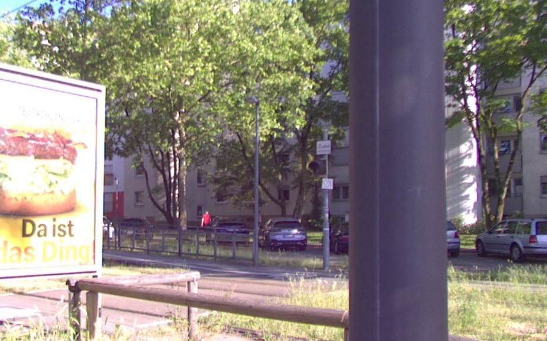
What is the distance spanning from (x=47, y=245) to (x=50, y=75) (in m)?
1.63

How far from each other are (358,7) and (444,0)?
276 mm

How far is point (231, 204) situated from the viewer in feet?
171

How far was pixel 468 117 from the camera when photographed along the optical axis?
34083mm

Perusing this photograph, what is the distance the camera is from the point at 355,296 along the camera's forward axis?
10.4 meters

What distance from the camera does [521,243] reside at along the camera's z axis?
20.9 meters

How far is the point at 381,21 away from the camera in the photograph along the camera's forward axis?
6.82 ft

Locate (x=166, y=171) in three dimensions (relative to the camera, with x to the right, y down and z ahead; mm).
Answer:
(-9262, 64, 50474)

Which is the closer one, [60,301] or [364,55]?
[364,55]

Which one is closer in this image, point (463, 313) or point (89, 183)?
point (89, 183)

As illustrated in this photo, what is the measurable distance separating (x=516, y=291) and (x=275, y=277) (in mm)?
5176

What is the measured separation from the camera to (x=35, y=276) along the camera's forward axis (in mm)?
5367

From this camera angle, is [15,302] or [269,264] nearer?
[15,302]

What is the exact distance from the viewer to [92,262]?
590cm

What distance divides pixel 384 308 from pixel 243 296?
259 cm

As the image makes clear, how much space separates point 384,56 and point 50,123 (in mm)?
4312

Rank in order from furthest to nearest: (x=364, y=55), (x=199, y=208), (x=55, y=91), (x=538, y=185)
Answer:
(x=199, y=208)
(x=538, y=185)
(x=55, y=91)
(x=364, y=55)

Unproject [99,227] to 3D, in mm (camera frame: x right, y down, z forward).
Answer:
(-1816, 582, 6000)

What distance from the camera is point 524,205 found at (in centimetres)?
4167

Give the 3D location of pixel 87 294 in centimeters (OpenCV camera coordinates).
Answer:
(-327, 213, 1000)

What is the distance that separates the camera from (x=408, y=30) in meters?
2.07

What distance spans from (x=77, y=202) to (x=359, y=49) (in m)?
4.34

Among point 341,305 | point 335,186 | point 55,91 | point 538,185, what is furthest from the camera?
point 335,186
